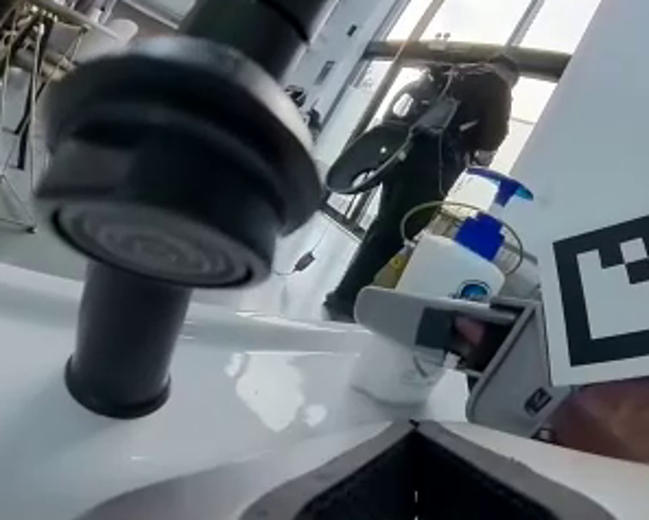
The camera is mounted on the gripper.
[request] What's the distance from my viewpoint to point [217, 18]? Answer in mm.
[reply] ~89 mm
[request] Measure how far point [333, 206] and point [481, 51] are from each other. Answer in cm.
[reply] ~259.3 cm
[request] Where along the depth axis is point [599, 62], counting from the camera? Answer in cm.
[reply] ~179.6 cm
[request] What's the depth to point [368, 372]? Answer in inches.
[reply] ~8.2 in
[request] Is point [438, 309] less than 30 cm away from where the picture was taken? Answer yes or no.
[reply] yes
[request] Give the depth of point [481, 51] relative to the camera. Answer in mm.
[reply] ~2950 mm
